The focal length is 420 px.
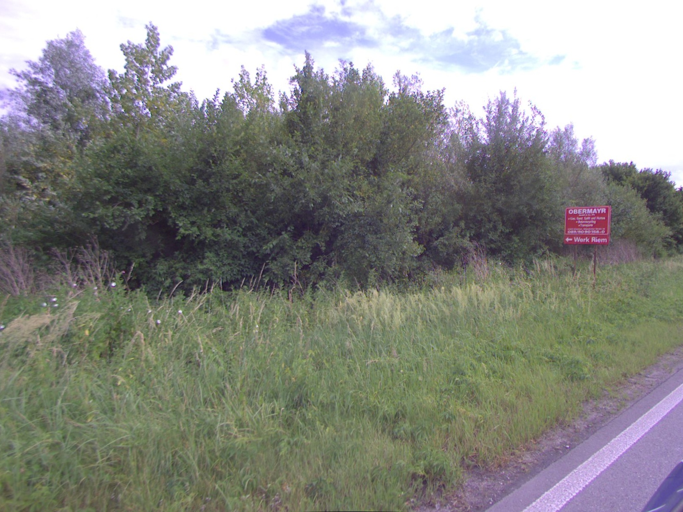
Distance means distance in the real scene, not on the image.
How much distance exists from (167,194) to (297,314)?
5.37 meters

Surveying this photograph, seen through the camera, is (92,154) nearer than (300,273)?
Yes

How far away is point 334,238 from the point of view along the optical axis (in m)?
11.2

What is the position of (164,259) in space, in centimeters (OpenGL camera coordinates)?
(-452, -8, -1099)

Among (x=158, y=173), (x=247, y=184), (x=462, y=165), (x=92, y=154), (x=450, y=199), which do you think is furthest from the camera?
(x=462, y=165)

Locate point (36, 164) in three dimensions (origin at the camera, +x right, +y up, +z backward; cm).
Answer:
(-814, 235, -1159)

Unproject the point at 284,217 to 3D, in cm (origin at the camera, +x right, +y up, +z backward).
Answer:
(-150, 96, -1115)

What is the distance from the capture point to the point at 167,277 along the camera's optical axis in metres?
10.6

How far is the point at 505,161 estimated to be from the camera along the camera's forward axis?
16.5m

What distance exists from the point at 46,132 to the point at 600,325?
545 inches

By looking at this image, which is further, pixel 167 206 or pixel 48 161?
pixel 48 161

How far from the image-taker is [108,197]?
958cm

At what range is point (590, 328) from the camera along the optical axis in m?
7.22

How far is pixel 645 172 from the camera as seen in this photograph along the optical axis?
37.2 metres

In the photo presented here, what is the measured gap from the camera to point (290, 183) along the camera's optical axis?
10387mm

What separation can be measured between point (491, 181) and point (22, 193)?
615 inches

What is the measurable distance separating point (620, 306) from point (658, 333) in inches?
110

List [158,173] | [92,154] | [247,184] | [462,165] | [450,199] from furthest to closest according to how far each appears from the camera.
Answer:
[462,165]
[450,199]
[247,184]
[158,173]
[92,154]

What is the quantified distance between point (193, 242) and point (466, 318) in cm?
770

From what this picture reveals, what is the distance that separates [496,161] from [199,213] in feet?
39.0

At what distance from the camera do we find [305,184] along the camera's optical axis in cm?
968

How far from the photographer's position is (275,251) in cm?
1198
